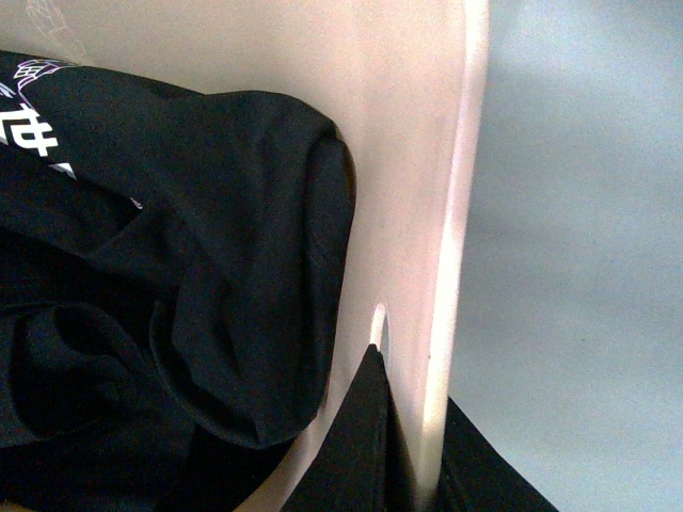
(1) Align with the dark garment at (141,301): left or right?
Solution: left
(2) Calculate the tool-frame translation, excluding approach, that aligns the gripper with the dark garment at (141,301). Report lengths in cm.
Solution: 12.5 centimetres left, 7.3 centimetres down
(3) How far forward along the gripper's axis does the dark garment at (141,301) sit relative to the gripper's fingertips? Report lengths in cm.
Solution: approximately 12.4 centimetres
